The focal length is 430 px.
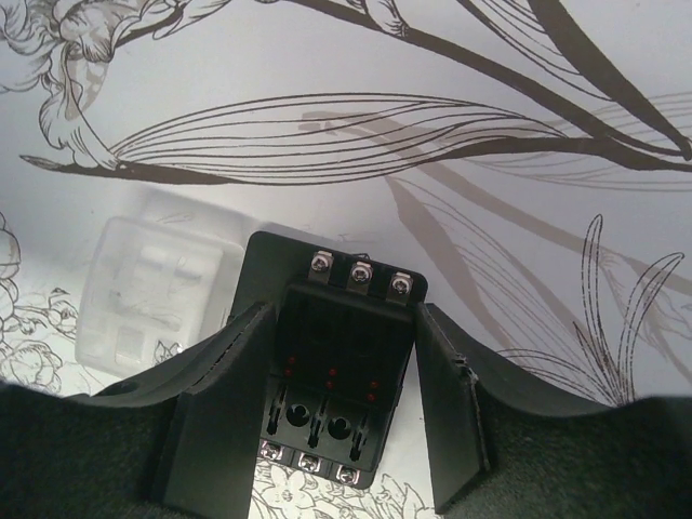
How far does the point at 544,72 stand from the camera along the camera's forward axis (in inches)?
6.10

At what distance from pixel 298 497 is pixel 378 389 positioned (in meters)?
0.07

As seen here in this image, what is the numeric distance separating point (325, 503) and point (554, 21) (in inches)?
8.02

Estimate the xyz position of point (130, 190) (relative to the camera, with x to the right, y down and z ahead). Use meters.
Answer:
(-0.092, -0.030, 0.177)

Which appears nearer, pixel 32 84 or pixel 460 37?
pixel 460 37

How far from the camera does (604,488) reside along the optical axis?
0.04 m

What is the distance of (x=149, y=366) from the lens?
177mm

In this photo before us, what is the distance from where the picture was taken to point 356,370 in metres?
0.14

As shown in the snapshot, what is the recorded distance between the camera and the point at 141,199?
176mm

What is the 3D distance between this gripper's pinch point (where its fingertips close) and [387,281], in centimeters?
2.3

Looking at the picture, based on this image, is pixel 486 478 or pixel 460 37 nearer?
pixel 486 478

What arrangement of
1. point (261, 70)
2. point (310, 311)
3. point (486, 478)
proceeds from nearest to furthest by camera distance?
point (486, 478), point (310, 311), point (261, 70)

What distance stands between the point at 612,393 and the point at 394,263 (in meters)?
0.09

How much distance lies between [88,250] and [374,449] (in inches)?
5.63

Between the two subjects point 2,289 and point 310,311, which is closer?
point 310,311

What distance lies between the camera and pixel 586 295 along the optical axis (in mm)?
154

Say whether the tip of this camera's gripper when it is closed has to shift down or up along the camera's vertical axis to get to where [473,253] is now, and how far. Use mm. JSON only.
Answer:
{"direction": "up", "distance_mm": 21}

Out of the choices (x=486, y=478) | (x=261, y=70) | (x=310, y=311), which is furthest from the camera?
(x=261, y=70)

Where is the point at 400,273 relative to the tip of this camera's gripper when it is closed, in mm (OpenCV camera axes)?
(24, -14, 7)

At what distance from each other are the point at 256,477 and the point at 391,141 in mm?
145

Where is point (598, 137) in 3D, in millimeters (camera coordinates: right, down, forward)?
(91, -45, 153)

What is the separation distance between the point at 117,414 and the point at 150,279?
143 mm

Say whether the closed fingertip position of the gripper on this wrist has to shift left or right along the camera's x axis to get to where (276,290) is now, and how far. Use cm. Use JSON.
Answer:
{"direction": "left", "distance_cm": 2.2}

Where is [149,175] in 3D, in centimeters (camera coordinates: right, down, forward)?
(-8.3, -3.6, 17.6)

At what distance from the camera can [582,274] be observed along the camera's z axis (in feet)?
0.51

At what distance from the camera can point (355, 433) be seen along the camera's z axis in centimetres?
14.5

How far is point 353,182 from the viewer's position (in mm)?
165
